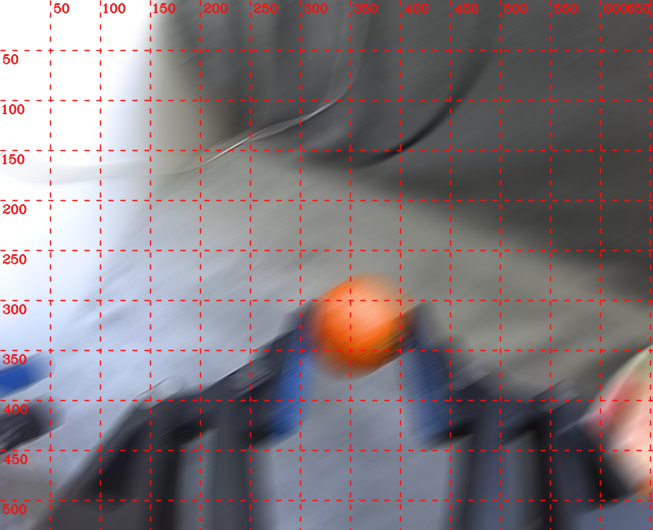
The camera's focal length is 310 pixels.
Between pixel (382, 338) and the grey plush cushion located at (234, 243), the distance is 7 inches.
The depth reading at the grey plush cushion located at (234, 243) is 10 inches.
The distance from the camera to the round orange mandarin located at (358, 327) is 4 inches.
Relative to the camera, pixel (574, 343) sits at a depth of 5 inches.
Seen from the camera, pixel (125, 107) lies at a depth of 9 inches.
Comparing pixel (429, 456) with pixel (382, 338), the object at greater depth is pixel (429, 456).
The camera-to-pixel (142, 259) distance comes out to 11 inches.
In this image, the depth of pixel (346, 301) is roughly 4 inches.
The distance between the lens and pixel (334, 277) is 8 inches.
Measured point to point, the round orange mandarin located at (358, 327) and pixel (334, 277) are 4 inches apart.
